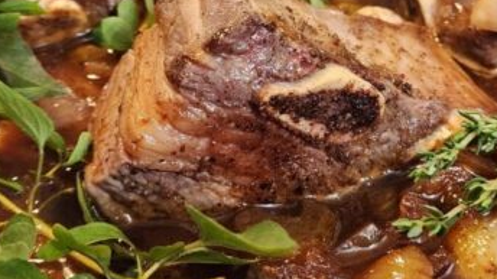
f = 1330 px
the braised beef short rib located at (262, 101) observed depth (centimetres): 31.8
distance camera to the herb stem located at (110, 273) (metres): 0.291
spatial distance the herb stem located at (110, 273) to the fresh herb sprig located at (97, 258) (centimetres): 0.5
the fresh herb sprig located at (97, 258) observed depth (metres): 0.290
